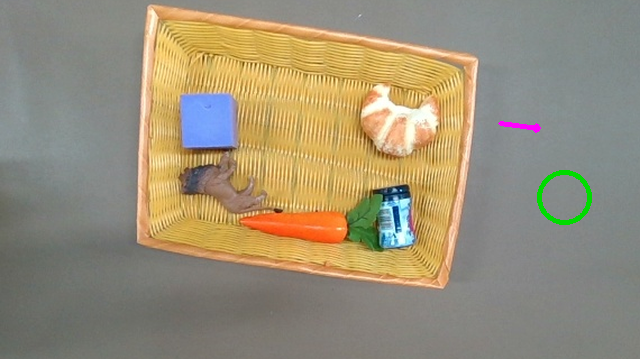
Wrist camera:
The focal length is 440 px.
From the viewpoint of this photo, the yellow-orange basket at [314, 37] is 505mm away.
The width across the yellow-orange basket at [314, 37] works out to 397mm.
